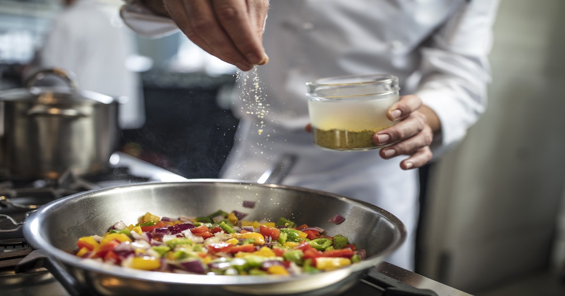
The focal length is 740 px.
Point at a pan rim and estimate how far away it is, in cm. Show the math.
Pixel: (190, 277)
Opposite edges: (23, 234), (399, 246)
Apparent span = sqrt((399 - 23)**2 + (246 - 234)**2) = 376 px
Real span ~ 31.5 cm
Distance = focal length * real span / apparent span = 740 * 31.5 / 376 = 62.0 cm
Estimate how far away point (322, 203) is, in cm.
84.5
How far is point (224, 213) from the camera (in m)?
0.869
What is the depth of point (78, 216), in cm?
78.2
